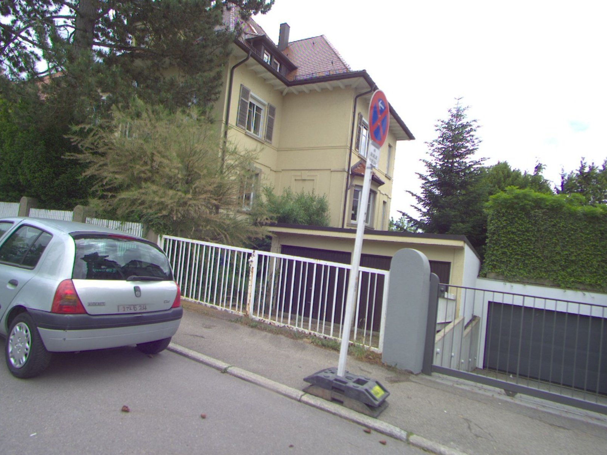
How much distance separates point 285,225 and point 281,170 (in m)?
5.02

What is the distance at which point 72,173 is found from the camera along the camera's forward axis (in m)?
10.4

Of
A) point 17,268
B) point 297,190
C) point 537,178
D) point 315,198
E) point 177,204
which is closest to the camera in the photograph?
point 17,268

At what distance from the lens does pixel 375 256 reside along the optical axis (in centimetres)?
1107

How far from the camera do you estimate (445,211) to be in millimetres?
16496

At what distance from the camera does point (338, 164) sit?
1724 cm

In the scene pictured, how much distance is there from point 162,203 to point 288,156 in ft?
36.1

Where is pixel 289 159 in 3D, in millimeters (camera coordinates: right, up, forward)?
(-684, 3231, 18587)

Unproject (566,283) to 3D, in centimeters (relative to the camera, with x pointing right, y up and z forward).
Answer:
(900, -187, 1292)

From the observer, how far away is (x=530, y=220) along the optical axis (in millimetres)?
13835

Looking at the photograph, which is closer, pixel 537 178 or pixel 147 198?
pixel 147 198

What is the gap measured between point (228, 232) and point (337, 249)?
150 inches

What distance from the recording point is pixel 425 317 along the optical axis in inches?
209

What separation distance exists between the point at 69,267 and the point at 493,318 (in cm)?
1436

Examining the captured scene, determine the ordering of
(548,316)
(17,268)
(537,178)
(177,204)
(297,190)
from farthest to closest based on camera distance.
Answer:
(537,178) > (297,190) > (548,316) > (177,204) > (17,268)

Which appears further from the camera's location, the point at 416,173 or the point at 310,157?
the point at 416,173

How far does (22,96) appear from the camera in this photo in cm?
828

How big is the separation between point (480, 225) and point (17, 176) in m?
20.4

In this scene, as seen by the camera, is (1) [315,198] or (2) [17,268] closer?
(2) [17,268]

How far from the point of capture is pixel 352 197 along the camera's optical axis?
17852mm

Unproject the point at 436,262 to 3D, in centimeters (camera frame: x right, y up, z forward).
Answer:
(365, -94, 1030)

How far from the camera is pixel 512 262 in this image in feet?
45.6

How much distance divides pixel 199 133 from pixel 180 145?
0.53m
